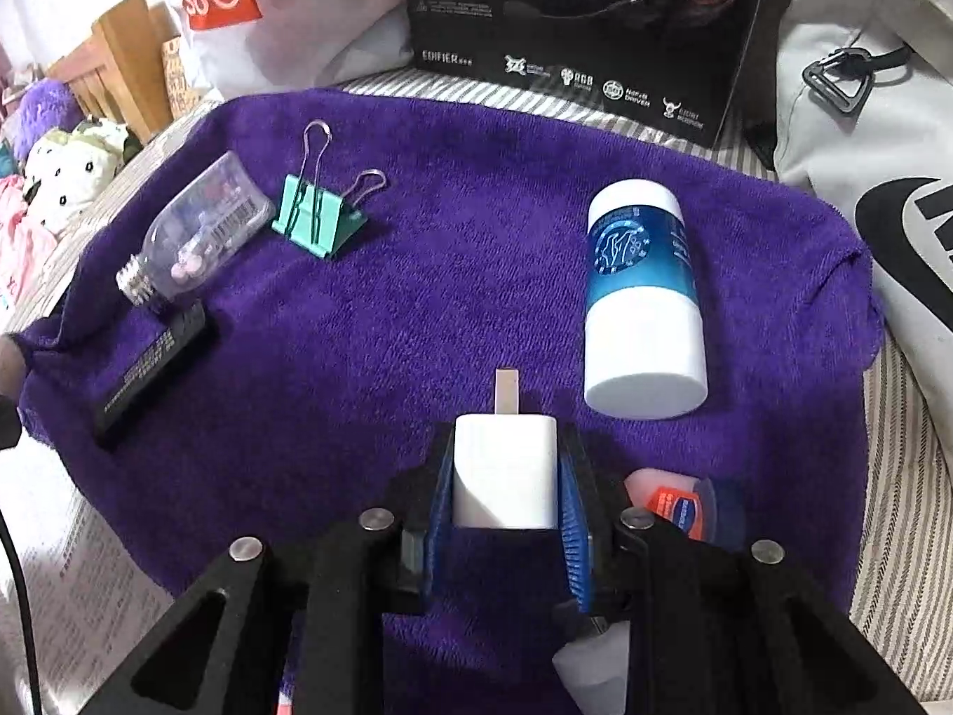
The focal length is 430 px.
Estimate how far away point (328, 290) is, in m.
0.159
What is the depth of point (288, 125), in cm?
19.4
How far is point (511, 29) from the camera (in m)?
0.211
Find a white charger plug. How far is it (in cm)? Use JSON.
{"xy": [506, 471], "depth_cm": 9.9}
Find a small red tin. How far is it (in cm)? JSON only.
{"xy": [684, 506], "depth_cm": 9.8}
